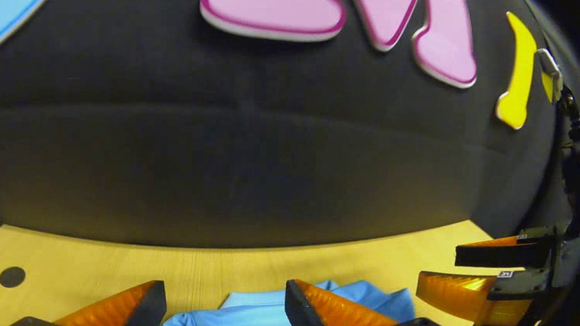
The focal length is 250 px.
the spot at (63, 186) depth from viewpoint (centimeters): 19.3
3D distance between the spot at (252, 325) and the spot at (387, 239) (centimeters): 30.7
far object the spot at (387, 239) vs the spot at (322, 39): spot at (387, 239)
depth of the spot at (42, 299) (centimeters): 14.2
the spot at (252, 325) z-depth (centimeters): 21.7
